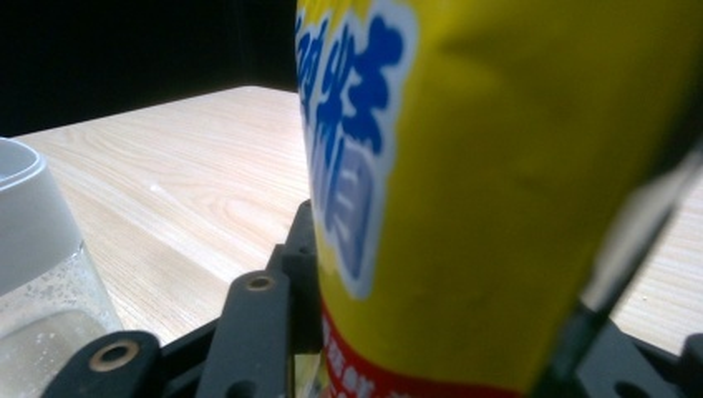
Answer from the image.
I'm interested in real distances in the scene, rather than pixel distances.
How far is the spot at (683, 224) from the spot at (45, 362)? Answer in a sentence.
The direct distance between the spot at (683, 224) and the spot at (45, 362) works out to 38.7 cm.
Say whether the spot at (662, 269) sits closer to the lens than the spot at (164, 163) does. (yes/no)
Yes.
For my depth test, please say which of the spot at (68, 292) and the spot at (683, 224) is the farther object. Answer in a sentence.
Between the spot at (68, 292) and the spot at (683, 224), the one lying at greater depth is the spot at (683, 224).
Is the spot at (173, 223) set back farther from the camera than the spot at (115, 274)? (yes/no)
Yes.
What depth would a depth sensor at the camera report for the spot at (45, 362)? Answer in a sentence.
Seen from the camera, the spot at (45, 362) lies at a depth of 14.5 cm.
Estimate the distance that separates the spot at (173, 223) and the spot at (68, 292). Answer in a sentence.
A string stretched from the spot at (173, 223) to the spot at (68, 292) would measure 14.1 cm.
